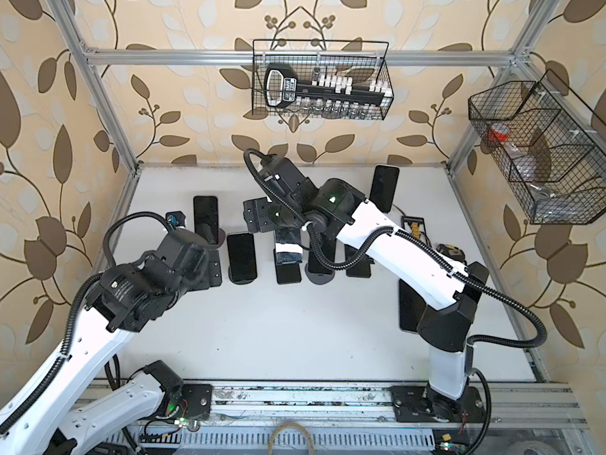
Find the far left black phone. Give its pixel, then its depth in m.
(205, 213), 0.973 m
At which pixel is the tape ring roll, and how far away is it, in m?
(310, 442), 0.703 m
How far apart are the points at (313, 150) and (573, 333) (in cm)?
85.2
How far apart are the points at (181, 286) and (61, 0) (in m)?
0.80
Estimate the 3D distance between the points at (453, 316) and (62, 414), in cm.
50.7
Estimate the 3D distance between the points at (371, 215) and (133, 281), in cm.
34.7
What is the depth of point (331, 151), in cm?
122.2
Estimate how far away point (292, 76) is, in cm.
83.5
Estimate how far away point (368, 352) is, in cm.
84.4
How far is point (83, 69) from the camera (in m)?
0.95
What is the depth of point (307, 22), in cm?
88.0
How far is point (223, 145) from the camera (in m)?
1.20
